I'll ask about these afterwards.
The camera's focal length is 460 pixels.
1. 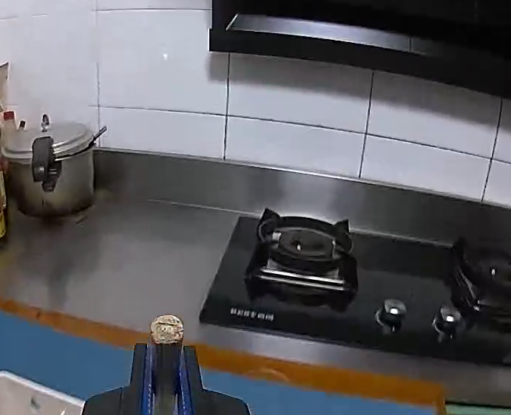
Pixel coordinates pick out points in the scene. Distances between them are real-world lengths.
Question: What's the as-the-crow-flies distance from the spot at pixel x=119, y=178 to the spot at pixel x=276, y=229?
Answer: roughly 17.8 in

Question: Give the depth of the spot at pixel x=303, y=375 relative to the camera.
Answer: roughly 22.9 in

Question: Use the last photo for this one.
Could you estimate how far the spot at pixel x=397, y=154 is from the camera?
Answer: roughly 40.6 in

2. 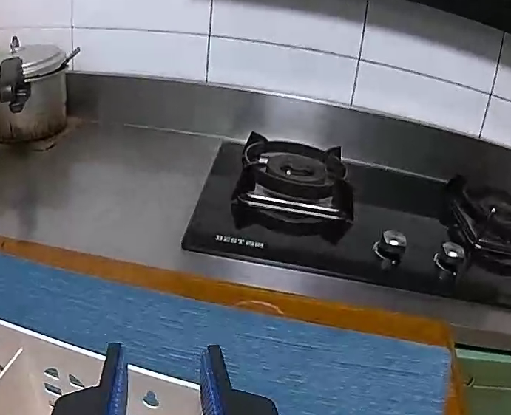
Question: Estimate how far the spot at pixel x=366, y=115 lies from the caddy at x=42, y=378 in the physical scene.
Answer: roughly 34.1 in

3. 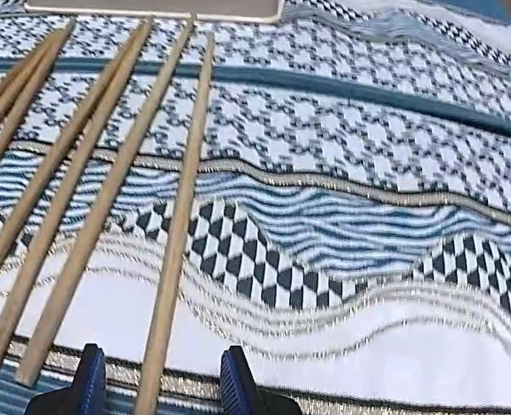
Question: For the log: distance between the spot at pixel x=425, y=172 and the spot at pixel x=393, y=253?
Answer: roughly 2.1 in

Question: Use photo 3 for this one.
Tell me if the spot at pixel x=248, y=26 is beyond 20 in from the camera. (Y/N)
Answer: N

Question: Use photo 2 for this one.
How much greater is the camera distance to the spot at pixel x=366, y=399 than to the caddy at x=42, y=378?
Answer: roughly 5.6 in

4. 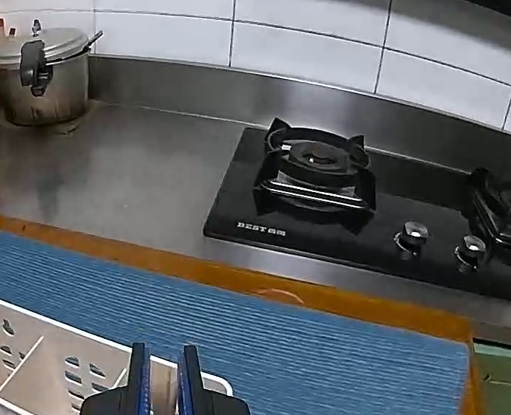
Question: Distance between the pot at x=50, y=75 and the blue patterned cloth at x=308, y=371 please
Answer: roughly 27.9 in

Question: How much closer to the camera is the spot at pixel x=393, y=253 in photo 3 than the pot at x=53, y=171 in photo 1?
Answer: 25.9 in

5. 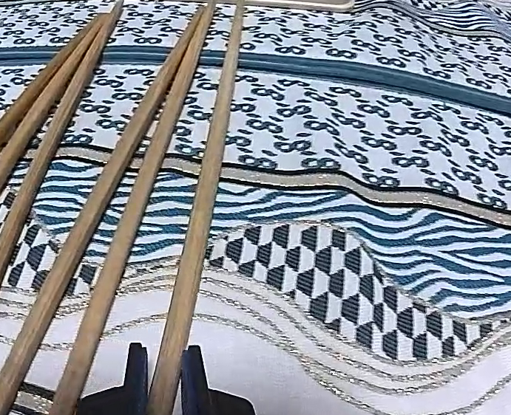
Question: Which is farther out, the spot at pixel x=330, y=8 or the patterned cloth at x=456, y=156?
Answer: the spot at pixel x=330, y=8

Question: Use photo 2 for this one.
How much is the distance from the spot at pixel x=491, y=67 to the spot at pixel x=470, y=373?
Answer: roughly 26.2 in

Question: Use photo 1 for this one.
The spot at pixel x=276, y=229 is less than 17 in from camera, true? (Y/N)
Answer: N

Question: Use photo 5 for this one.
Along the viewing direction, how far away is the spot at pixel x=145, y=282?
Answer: roughly 5.6 in

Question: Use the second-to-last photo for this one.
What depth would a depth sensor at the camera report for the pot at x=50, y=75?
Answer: roughly 30.9 in

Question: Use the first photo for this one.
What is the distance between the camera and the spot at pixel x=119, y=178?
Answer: roughly 43.8 in

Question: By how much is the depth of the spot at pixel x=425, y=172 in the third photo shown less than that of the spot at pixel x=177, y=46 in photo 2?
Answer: 29.4 in

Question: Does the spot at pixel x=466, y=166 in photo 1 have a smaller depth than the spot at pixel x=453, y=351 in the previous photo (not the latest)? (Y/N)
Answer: N

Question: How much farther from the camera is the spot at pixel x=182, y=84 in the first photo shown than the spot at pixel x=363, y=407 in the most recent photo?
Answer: 36.0 in

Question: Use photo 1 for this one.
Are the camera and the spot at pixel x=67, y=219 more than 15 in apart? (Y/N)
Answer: Y

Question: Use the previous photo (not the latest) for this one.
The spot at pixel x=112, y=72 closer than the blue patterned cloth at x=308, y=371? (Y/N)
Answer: N

